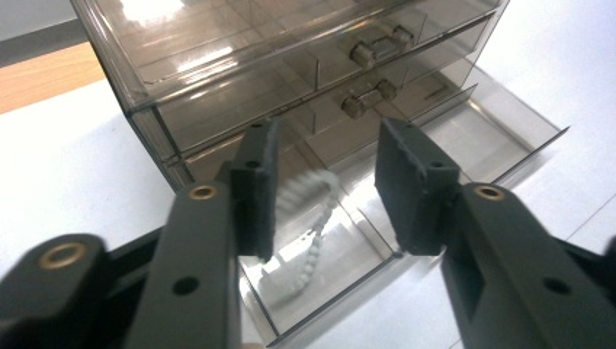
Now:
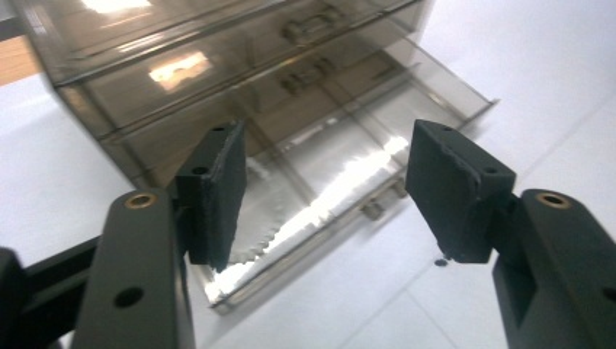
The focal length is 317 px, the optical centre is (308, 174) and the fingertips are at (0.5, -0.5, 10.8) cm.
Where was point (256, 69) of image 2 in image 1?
[318, 91]
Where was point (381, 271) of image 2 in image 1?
[440, 310]
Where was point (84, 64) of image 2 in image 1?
[156, 89]
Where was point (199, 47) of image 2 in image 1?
[267, 70]
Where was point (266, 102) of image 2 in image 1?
[322, 124]
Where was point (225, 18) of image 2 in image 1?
[296, 41]
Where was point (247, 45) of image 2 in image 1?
[313, 68]
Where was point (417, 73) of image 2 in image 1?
[473, 94]
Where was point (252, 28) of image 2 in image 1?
[320, 51]
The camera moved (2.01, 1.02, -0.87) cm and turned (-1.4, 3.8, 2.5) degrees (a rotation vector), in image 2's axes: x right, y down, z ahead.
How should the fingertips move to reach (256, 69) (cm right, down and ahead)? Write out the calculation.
In image 1: (318, 91)
Lens distortion: small
Corrected for the turn = (318, 91) rotated by (1.4, -3.8, -2.5) degrees = (293, 83)
Shift in x = 293 - 256 = 37 px
Pixels from centre = 293 - 308 = -15 px
Depth = (focal length · move right - pixels from centre · move ahead) / shift = (317 · 2.01 - (-15) · (-0.87)) / 37 = (637.17 - 13.05) / 37 = 624.12 / 37 = 16.9 cm
Right of the camera = (x - centre x) · depth / focal length = (256 - 308) · 16.9 / 317 = -2.8 cm
Down from the camera = (y - centre y) · depth / focal length = (69 - 174) · 16.9 / 317 = -5.6 cm
From the fingertips = (right, down, depth) - fingertips = (-2.8, -5.6, 16.9) - (0.5, -0.5, 10.8) = (-3.3, -5.1, 6.1) cm
Between the fingers? no
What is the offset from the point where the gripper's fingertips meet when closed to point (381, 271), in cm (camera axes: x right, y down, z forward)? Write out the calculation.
In image 1: (440, 310)
Lens distortion: small
Corrected for the turn = (440, 310) rotated by (1.4, -3.8, -2.5) degrees = (420, 292)
Shift in x = 420 - 381 = 39 px
Pixels from centre = 420 - 308 = 112 px
Depth = (focal length · move right - pixels from centre · move ahead) / shift = (317 · 2.01 - 112 · (-0.87)) / 39 = (637.17 - (-97.44)) / 39 = 734.61 / 39 = 18.8 cm
Right of the camera = (x - centre x) · depth / focal length = (381 - 308) · 18.8 / 317 = 4.3 cm
Down from the camera = (y - centre y) · depth / focal length = (271 - 174) · 18.8 / 317 = 5.8 cm
From the fingertips = (right, down, depth) - fingertips = (4.3, 5.8, 18.8) - (0.5, -0.5, 10.8) = (3.8, 6.3, 8.0) cm
Between the fingers? no
